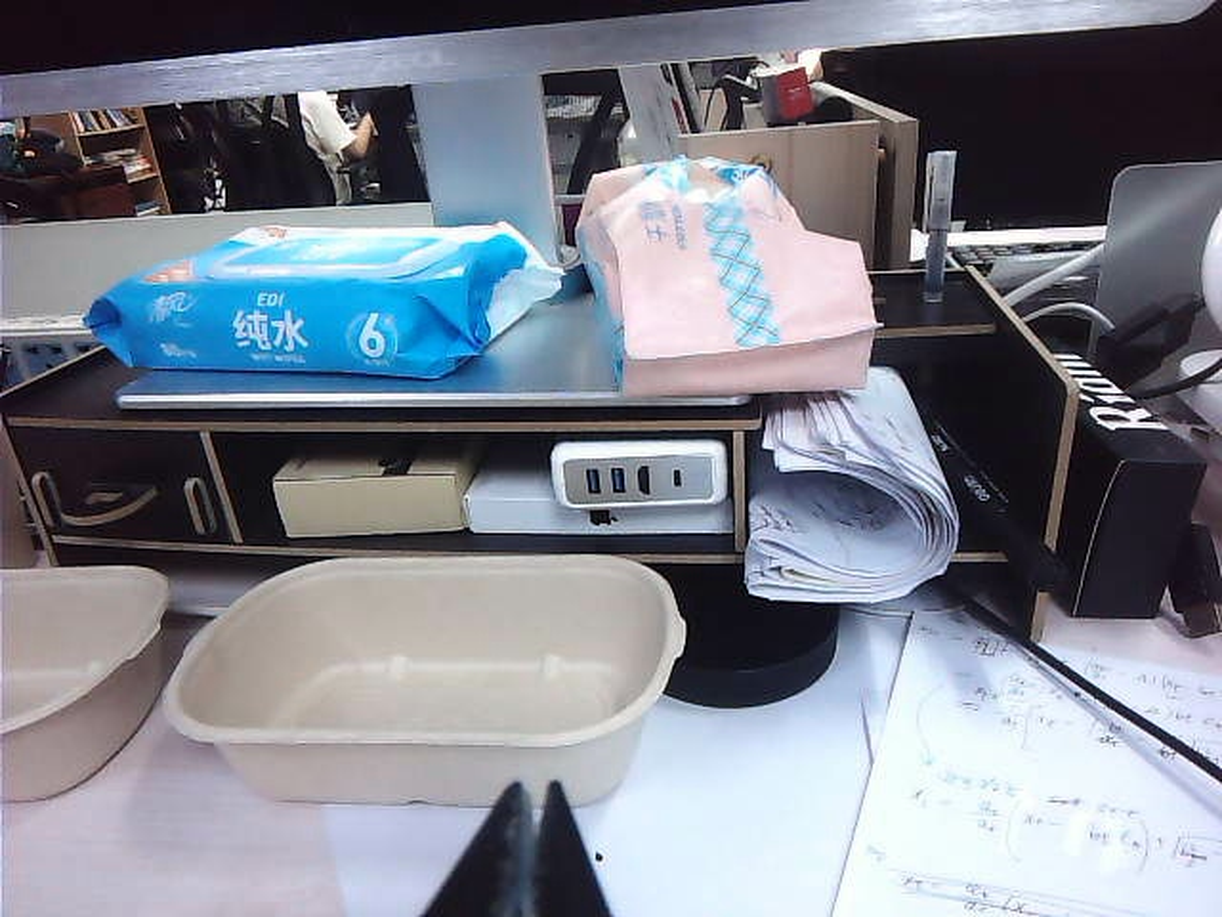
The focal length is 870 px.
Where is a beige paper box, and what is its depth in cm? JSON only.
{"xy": [428, 696], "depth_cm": 37.6}
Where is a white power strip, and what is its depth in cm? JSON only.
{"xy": [638, 470], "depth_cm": 38.0}
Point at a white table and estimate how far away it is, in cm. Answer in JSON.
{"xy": [764, 803], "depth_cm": 31.6}
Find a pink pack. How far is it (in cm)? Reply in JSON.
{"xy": [737, 268], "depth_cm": 35.0}
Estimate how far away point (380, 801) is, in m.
0.328
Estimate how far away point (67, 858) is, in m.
0.312
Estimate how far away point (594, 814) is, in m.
0.316
